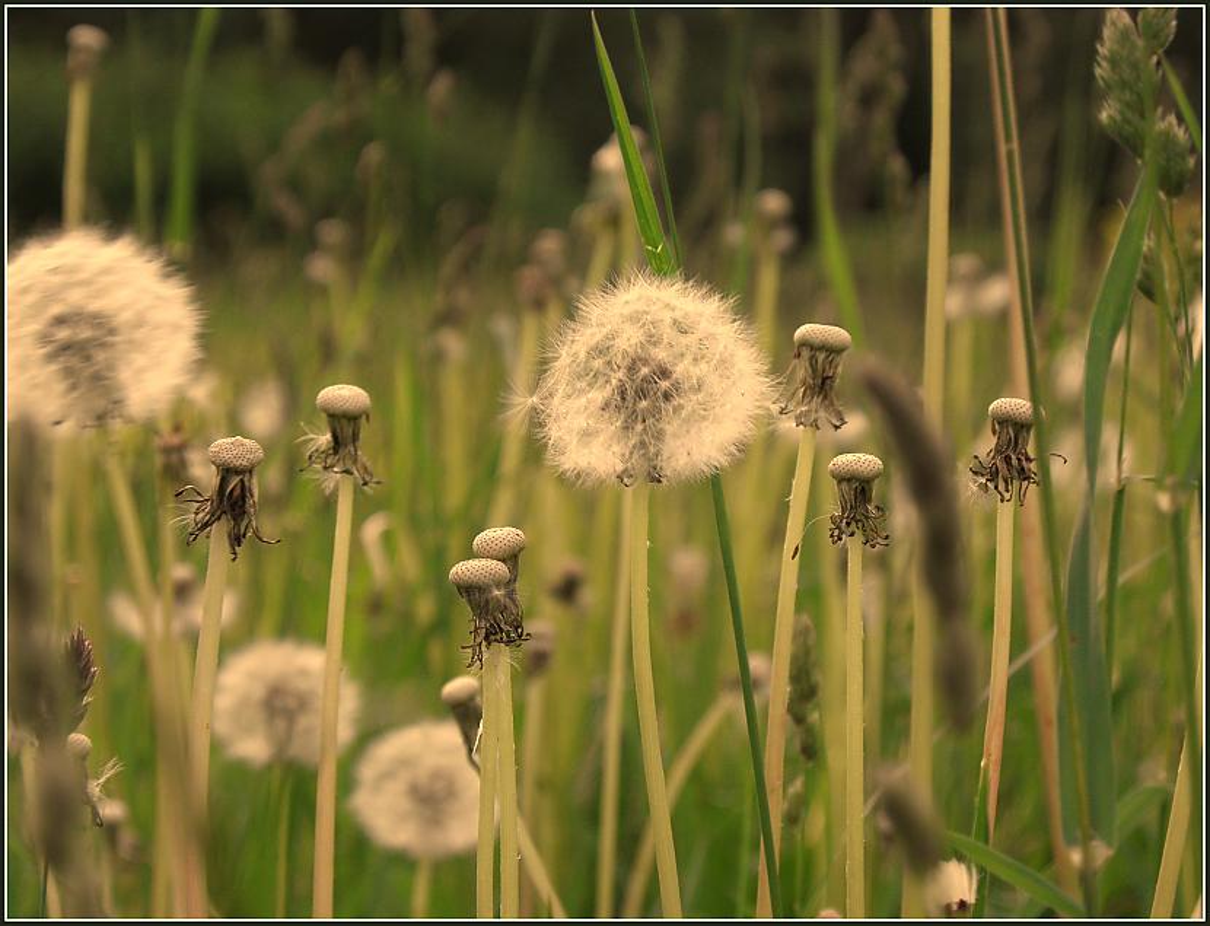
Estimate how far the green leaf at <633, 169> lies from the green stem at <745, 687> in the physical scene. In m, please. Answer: 0.100 m
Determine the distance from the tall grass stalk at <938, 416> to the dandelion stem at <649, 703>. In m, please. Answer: 0.091 m
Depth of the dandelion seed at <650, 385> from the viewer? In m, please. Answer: 0.376 m
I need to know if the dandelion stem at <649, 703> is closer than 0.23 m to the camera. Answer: no
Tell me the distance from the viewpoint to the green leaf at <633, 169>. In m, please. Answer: 0.348 m
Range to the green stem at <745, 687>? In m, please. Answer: 0.335 m
